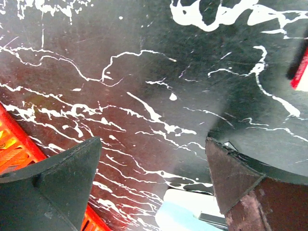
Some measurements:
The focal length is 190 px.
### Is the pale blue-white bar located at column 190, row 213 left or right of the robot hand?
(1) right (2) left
(1)

